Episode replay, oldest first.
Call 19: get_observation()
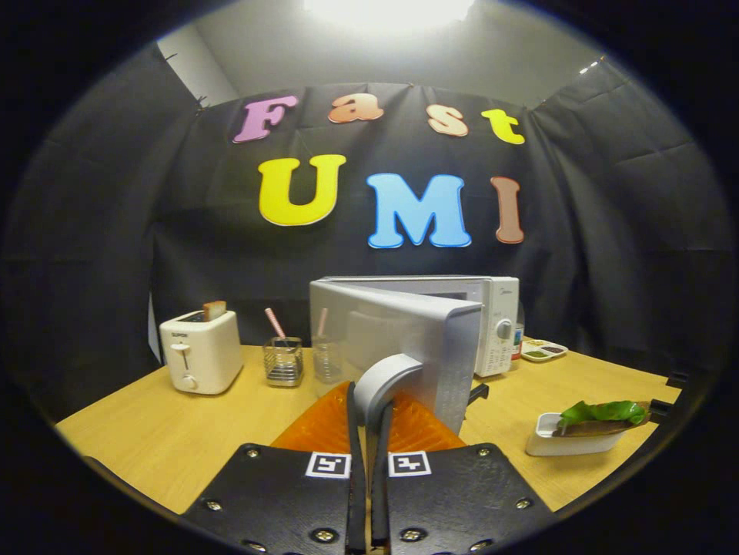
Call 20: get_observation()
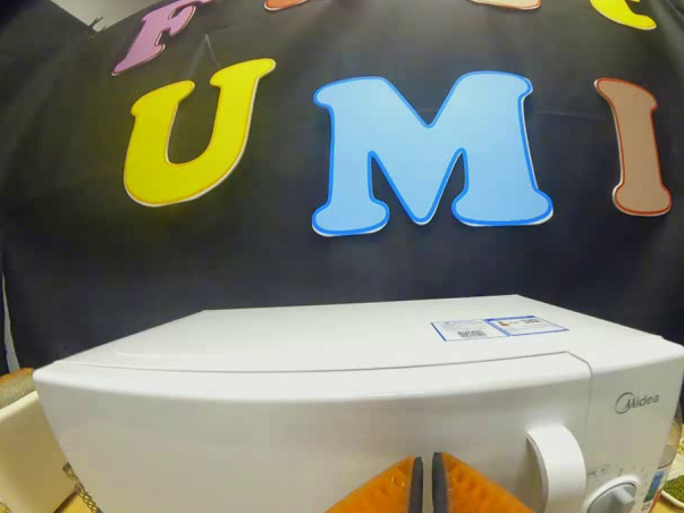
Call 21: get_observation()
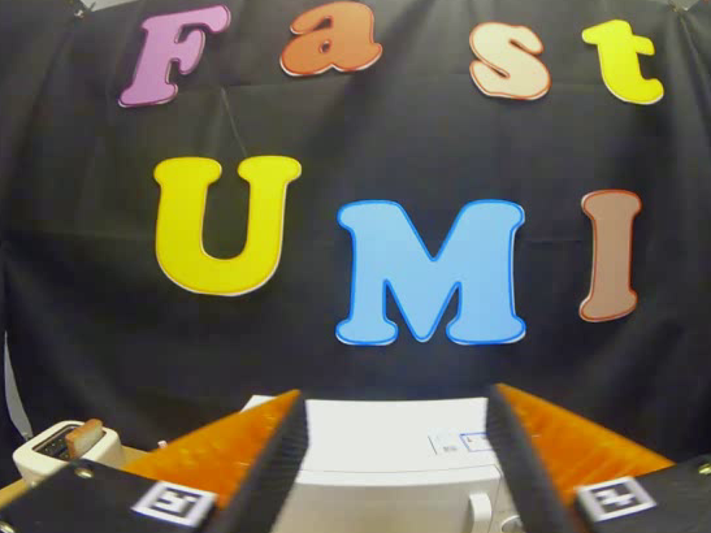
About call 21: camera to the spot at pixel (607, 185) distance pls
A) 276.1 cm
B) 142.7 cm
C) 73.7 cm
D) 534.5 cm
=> C)
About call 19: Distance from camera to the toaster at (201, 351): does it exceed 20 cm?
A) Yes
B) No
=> A)
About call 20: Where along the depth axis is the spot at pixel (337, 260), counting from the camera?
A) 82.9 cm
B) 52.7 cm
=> B)
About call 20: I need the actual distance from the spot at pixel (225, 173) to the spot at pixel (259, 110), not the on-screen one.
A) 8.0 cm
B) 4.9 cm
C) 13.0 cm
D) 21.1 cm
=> C)
